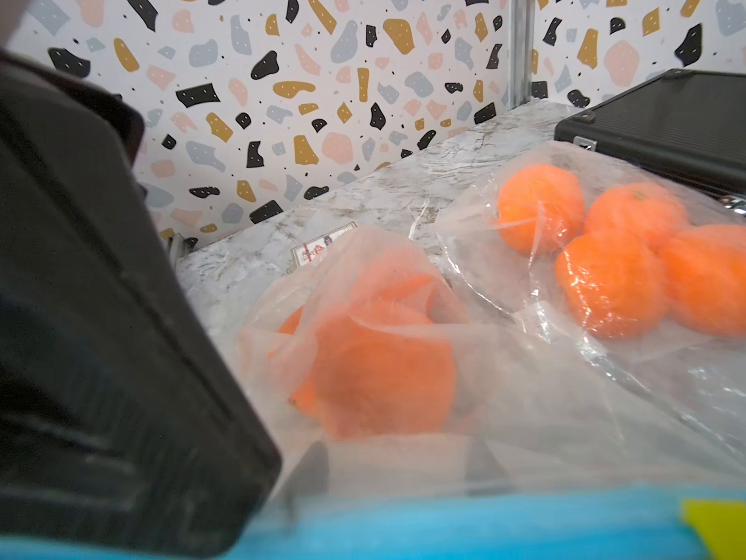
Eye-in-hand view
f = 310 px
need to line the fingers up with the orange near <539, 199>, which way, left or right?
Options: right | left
right
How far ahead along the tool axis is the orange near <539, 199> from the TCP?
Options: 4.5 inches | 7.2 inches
7.2 inches
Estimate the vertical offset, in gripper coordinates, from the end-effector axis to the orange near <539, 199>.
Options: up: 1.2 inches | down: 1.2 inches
up: 1.2 inches
